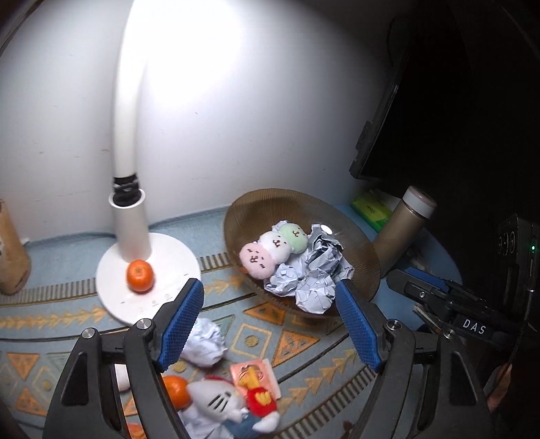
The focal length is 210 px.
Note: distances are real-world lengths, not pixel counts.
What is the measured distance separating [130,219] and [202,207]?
0.161m

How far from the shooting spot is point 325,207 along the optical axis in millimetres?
430

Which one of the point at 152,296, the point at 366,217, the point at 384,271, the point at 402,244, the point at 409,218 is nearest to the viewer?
the point at 152,296

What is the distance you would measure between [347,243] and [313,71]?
12.80 inches

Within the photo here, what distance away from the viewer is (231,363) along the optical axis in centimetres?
20.9

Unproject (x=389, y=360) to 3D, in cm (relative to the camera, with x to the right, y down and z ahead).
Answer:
(4.2, 4.8, 5.2)

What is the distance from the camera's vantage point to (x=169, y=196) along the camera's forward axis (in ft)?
1.025

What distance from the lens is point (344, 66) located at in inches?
11.92

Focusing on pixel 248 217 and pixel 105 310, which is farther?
pixel 248 217

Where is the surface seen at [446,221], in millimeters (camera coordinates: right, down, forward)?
(515, 3, 459)

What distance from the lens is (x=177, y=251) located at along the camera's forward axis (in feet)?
0.972

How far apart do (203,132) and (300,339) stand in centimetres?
32.4

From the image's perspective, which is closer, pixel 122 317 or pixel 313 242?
pixel 122 317

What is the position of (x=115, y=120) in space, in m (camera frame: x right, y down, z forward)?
(-0.144, -0.094, 0.143)

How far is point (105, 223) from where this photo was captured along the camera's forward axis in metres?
0.269

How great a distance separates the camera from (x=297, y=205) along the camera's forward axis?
437 millimetres

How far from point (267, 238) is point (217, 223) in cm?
12.6

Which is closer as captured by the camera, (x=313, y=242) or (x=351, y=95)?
(x=313, y=242)

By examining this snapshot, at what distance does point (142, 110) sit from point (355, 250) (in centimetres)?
41.7

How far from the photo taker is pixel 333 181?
1.690 ft

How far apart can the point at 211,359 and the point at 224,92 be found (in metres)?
0.327

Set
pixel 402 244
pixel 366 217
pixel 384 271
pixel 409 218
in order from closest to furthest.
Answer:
pixel 409 218
pixel 402 244
pixel 384 271
pixel 366 217

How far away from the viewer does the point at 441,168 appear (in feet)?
1.433
